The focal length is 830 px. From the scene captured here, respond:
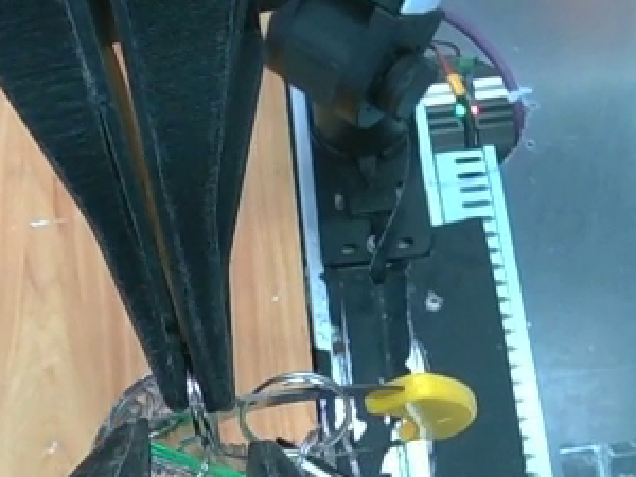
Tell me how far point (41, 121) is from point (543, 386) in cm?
44.8

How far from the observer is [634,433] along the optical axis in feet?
1.655

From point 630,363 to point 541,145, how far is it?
154mm

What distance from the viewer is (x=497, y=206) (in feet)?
1.852

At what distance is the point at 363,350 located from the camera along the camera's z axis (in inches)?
20.77

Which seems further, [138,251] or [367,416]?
[367,416]

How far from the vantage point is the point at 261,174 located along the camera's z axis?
22.67 inches

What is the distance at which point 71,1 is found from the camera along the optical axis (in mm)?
112

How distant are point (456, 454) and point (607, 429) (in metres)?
0.089

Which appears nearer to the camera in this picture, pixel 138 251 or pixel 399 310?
pixel 138 251

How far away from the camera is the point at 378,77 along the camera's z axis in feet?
1.495

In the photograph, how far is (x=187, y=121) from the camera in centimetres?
12.2

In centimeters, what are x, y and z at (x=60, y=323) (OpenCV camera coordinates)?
(-17.2, 5.6, 53.5)

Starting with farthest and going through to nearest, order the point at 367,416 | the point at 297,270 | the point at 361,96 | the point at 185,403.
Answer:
1. the point at 297,270
2. the point at 367,416
3. the point at 361,96
4. the point at 185,403

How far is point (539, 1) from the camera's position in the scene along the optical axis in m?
0.627

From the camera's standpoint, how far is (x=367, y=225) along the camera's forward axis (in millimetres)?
552

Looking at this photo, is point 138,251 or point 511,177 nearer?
point 138,251

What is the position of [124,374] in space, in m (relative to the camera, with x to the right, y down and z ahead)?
(-0.125, 0.087, 0.521)

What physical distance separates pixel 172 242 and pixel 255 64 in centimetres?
5.6

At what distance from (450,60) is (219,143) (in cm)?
49.6

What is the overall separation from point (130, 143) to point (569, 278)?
1.506 ft

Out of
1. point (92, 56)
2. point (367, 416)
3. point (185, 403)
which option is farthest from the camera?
point (367, 416)

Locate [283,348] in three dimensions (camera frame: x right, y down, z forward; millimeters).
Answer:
(-23, 71, 528)
